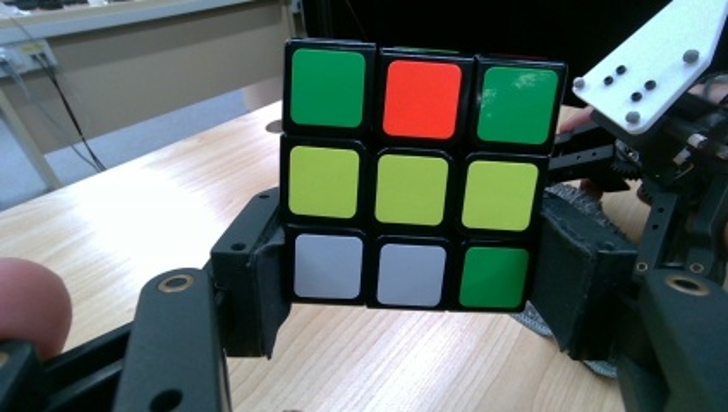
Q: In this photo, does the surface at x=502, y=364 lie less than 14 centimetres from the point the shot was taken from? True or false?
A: false
